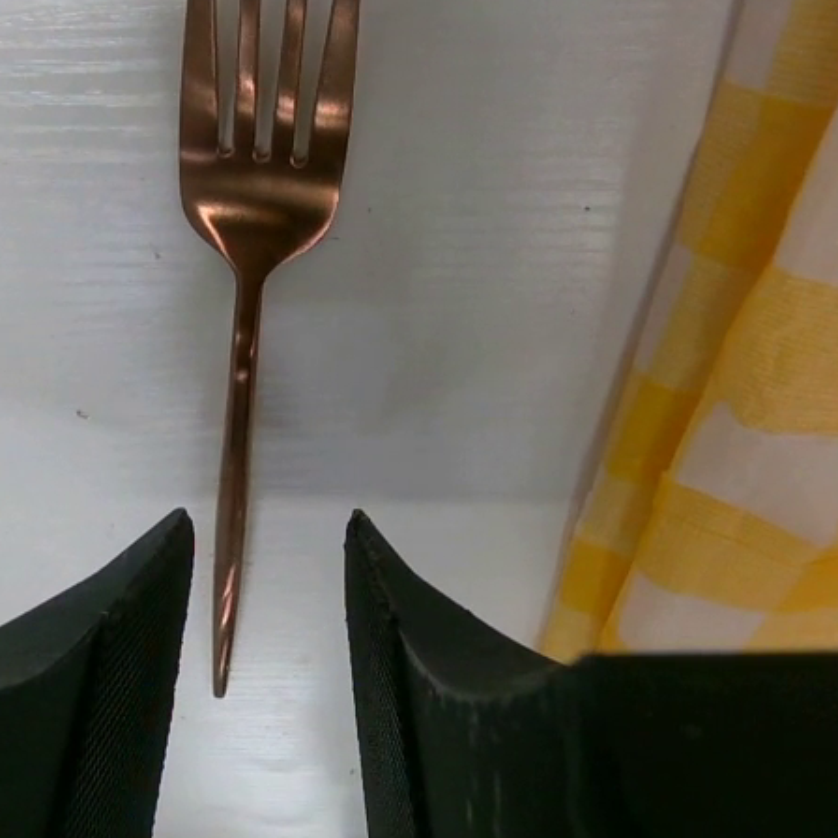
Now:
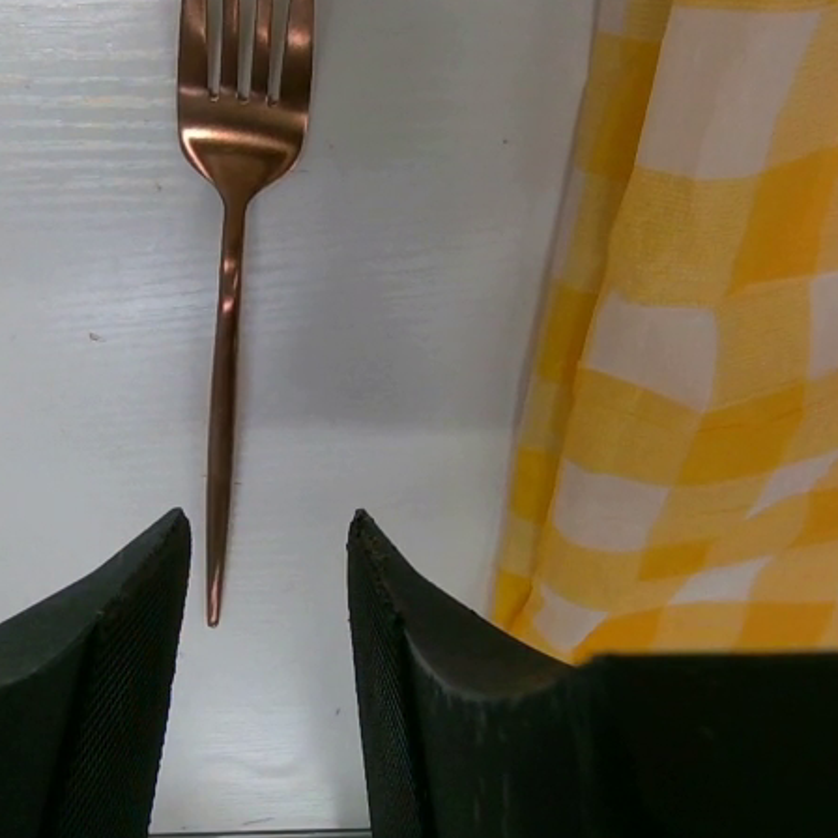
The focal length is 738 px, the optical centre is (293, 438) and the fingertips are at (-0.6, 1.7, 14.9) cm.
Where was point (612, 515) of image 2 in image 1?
[692, 634]
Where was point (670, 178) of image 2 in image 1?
[826, 290]
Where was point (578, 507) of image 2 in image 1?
[651, 621]
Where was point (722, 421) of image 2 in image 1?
out of view
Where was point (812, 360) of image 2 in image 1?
out of view
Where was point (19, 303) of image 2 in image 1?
out of view
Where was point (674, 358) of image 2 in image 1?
[795, 488]
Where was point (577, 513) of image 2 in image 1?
[648, 626]
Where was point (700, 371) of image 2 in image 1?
[826, 502]
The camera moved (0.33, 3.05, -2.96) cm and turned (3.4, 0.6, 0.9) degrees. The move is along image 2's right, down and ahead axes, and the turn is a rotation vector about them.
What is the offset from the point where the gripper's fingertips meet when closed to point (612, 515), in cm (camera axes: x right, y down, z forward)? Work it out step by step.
In image 1: (692, 634)
Lens distortion: small
Without the rotation = (692, 634) rotated by (-3.4, -0.6, -0.9) degrees = (692, 674)
Parallax in y = 674 − 515 = 159 px
Pixels from centre = 674 − 438 = 236 px
Depth = (focal length × move down − pixels from centre × move ahead) ÷ parallax = (738 × 3.05 − 236 × (-2.96)) ÷ 159 = (2250.9 − (-698.56)) ÷ 159 = 2949.46 ÷ 159 = 18.6 cm
Right of the camera = (x − centre x) × depth ÷ focal length = (612 − 293) × 18.6 ÷ 738 = 8.0 cm
Down from the camera = (y − centre y) × depth ÷ focal length = (515 − 438) × 18.6 ÷ 738 = 1.9 cm
From the fingertips = (right, down, depth) − fingertips = (8.0, 1.9, 18.6) − (-0.6, 1.7, 14.9) = (8.6, 0.2, 3.7) cm
Between the fingers? no
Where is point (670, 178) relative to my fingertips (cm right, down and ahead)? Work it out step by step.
In image 1: (826, 290)
Lens distortion: small
Without the rotation = (826, 290) rotated by (-3.4, -0.6, -0.9) degrees = (807, 328)
Parallax in y = 328 − 178 = 150 px
Pixels from centre = 328 − 438 = -110 px
Depth = (focal length × move down − pixels from centre × move ahead) ÷ parallax = (738 × 3.05 − (-110) × (-2.96)) ÷ 150 = (2250.9 − 325.6) ÷ 150 = 1925.3 ÷ 150 = 12.8 cm
Right of the camera = (x − centre x) × depth ÷ focal length = (670 − 293) × 12.8 ÷ 738 = 6.5 cm
Down from the camera = (y − centre y) × depth ÷ focal length = (178 − 438) × 12.8 ÷ 738 = -4.5 cm
From the fingertips = (right, down, depth) − fingertips = (6.5, -4.5, 12.8) − (-0.6, 1.7, 14.9) = (7.1, -6.2, -2.1) cm
Between the fingers? no
